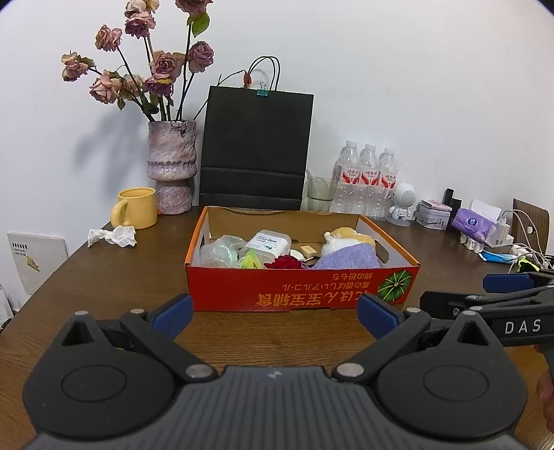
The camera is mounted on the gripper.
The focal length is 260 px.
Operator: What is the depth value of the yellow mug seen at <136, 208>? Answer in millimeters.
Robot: Around 503mm.
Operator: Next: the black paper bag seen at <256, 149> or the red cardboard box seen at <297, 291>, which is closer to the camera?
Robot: The red cardboard box.
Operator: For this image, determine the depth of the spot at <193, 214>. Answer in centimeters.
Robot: Around 63.8cm.
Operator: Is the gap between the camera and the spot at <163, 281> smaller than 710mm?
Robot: Yep.
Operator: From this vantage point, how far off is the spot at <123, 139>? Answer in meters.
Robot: Around 0.633m.
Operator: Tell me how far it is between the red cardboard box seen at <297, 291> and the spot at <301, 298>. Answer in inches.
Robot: Around 0.5in.
